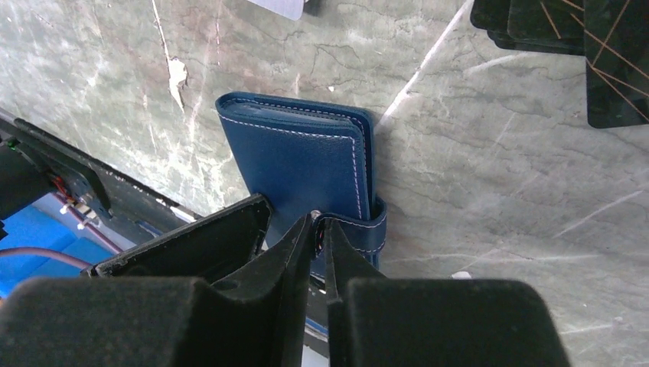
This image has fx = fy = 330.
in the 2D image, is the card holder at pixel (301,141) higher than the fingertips Yes.
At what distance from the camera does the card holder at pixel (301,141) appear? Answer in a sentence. From the lens, the card holder is about 13.5 cm away.
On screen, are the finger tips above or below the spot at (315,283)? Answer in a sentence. In the camera image, the finger tips are above the spot at (315,283).
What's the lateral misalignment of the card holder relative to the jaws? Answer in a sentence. The off-center distance of the card holder from the gripper centerline is 0.6 cm to the left.
